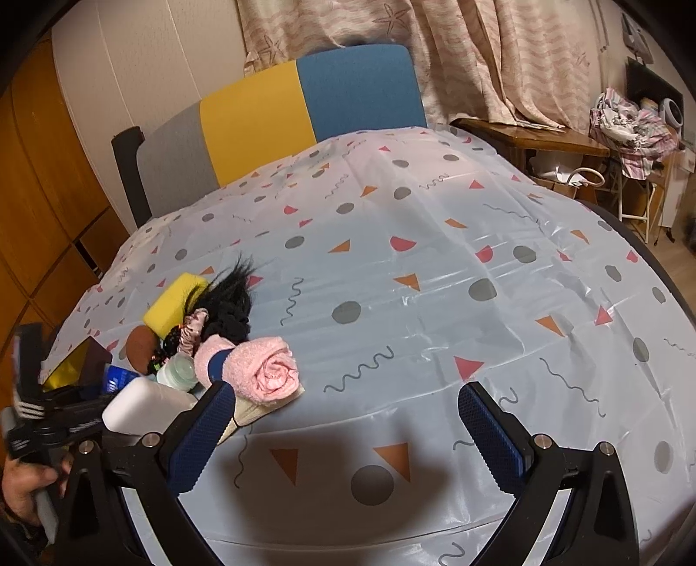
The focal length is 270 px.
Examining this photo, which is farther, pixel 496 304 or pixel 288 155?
pixel 288 155

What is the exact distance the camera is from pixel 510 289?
0.784ft

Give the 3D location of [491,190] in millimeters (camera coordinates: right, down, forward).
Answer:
(232, -181, 354)

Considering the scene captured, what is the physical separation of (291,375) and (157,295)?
37.3 centimetres

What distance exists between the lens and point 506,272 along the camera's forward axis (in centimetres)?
25.5

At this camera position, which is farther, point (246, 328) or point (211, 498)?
point (246, 328)

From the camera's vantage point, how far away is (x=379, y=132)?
57.3 cm

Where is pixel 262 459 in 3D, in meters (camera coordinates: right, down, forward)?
(-0.068, 0.128, 0.185)

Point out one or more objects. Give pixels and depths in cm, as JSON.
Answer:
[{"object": "bare spotted tablecloth", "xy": [435, 283], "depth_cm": 26.8}]

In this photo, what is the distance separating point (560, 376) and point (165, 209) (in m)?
1.242

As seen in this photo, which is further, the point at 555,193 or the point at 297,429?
the point at 555,193

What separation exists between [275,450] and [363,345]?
0.122 metres

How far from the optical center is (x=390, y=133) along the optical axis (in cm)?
54.5

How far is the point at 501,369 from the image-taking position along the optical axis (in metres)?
0.191

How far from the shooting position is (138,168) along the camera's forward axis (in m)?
0.761

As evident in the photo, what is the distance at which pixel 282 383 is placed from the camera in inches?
6.97

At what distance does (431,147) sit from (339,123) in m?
0.409

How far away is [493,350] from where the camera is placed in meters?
0.204
